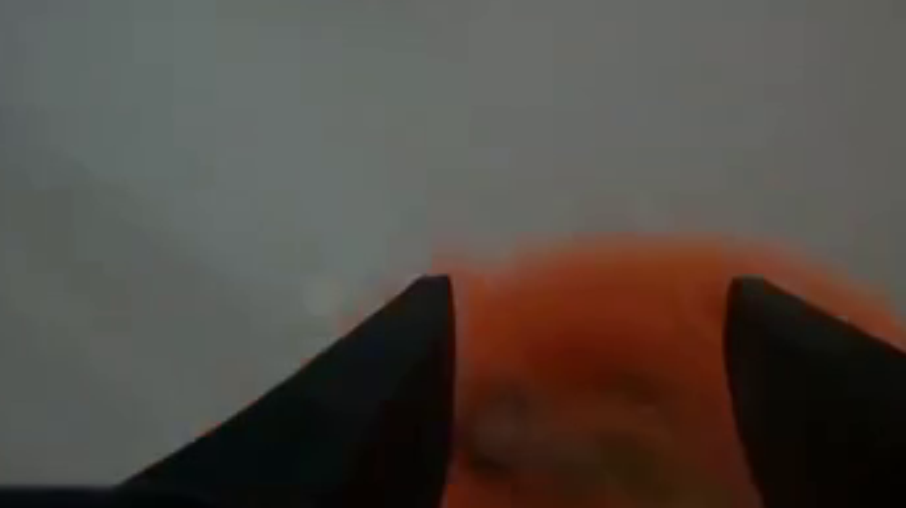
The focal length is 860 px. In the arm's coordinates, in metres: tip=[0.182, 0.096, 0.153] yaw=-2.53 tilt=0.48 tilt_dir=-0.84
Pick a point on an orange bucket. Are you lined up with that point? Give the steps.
Orange bucket: pixel (596, 375)
Spot straight below the gripper: (583, 281)
Gap right in the image: about 0.003 m
Gap up in the image: about -0.028 m
Image right, in the arm's axes = (cos(yaw), sin(yaw)) = (cos(-2.53), sin(-2.53)) = (-0.819, -0.574)
Image up, in the arm's axes = (-sin(yaw), cos(yaw)) = (0.574, -0.819)
Move = gap right * image right + gap up * image up = 0.003 * (-0.819, -0.574) + (-0.028) * (0.574, -0.819) = (-0.019, 0.021) m
Goal = tip + move = (0.182, 0.096) + (-0.019, 0.021) = (0.163, 0.117) m
Length of the move = sqrt((-0.019)^2 + 0.021^2) = 0.028 m
Lined up (within 0.02 m)? 0.028 >= 0.02, so no
